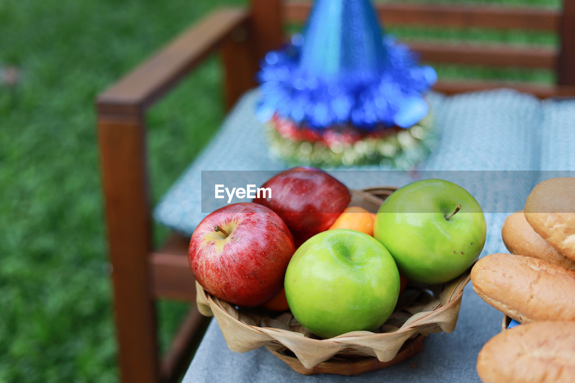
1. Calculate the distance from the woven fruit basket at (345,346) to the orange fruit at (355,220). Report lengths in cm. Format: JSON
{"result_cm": 12.0}
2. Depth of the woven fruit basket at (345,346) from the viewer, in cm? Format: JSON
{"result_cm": 53.3}
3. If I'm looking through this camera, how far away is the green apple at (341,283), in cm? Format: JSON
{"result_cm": 54.4}
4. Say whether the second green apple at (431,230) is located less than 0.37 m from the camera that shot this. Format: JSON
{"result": false}
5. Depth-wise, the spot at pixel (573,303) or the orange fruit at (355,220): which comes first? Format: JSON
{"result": "spot at pixel (573,303)"}
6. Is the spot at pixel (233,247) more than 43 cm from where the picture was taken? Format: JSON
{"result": true}
